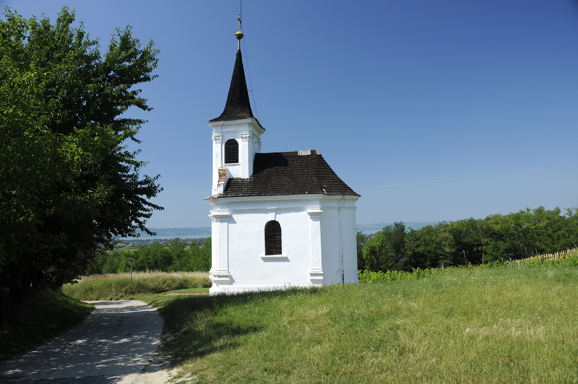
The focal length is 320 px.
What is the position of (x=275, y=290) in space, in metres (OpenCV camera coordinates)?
(-0.57, 4.26, 14.02)

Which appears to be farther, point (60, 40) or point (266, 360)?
point (60, 40)

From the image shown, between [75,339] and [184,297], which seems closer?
[75,339]

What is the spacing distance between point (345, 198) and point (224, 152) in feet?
24.4

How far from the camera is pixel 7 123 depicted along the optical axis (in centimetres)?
588

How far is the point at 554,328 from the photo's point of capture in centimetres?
632

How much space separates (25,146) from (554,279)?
1521cm

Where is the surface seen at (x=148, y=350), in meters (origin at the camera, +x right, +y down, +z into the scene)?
(-3.61, 4.07, 8.34)

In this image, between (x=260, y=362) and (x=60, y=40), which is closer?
(x=260, y=362)

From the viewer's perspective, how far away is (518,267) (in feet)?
55.2

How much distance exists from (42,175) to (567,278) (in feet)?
50.3

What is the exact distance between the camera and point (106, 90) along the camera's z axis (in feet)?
37.9

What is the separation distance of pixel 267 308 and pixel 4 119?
789 cm

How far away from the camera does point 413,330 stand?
672 centimetres

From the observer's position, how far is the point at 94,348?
8.97m

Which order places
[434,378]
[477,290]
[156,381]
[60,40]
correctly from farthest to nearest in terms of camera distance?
[60,40]
[477,290]
[156,381]
[434,378]

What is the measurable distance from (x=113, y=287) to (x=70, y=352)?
17.1m

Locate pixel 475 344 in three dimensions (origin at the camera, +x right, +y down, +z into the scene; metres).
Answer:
(3.36, 2.75, 5.85)

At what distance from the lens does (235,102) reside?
19797mm

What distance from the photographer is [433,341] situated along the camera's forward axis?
613 centimetres

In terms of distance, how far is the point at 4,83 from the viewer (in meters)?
6.53

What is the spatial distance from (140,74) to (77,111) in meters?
2.98

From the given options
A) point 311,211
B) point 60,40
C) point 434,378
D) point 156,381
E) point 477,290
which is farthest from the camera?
point 311,211
